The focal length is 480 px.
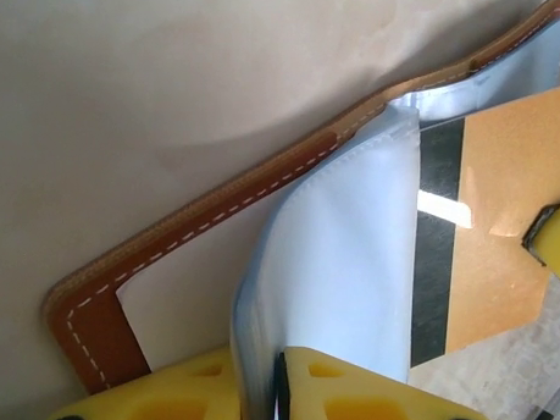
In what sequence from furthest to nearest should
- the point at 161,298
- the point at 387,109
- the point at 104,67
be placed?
the point at 387,109 > the point at 161,298 > the point at 104,67

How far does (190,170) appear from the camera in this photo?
0.247 feet

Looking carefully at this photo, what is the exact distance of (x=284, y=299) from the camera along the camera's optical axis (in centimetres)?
9.5

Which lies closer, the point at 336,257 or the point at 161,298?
the point at 161,298

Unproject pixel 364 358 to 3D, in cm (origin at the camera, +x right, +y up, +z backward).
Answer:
(2.1, -3.7, -12.2)

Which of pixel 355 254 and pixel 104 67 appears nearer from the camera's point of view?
pixel 104 67

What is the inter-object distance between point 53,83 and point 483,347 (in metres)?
0.243

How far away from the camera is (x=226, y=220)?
0.276ft

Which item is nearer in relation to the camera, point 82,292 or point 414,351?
point 82,292

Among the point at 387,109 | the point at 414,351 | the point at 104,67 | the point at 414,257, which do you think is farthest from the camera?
the point at 414,351

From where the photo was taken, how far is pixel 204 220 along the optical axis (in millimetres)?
80

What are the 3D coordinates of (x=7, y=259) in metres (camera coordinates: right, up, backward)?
(-0.035, -0.006, -0.060)

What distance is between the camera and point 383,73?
0.336ft

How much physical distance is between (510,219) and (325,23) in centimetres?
8.2

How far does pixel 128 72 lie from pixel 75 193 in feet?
0.058

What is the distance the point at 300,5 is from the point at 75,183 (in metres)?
0.046

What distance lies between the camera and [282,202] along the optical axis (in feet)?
0.296

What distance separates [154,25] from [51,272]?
36 mm

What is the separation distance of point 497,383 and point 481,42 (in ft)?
0.792

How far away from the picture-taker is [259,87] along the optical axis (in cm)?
7.9

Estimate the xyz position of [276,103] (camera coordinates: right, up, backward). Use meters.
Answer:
(-0.001, 0.019, -0.083)

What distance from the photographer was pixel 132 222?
0.071 m

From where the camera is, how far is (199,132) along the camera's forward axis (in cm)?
7.4
